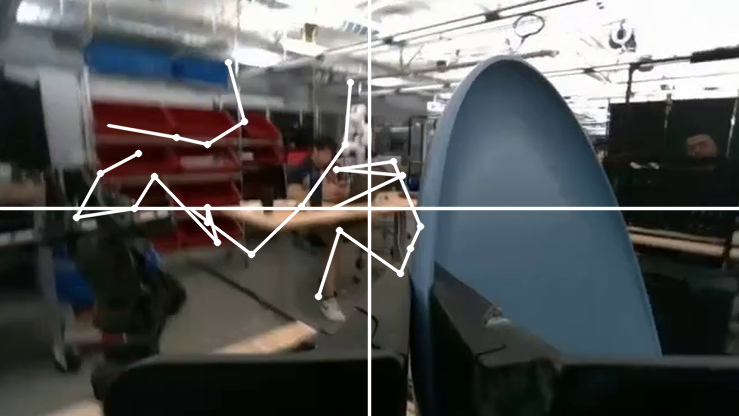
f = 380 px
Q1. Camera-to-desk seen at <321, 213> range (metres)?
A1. 2.52 metres

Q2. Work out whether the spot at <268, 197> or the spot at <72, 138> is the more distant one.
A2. the spot at <72, 138>

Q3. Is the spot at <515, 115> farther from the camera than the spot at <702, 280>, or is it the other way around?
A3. the spot at <702, 280>

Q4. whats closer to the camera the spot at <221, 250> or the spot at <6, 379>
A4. the spot at <6, 379>

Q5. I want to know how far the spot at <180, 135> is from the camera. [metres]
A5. 3.28 metres

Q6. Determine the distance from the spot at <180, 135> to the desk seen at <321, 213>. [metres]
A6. 1.66 metres

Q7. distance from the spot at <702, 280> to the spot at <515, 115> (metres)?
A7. 2.53 metres

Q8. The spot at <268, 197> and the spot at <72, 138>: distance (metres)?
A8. 1.88 metres

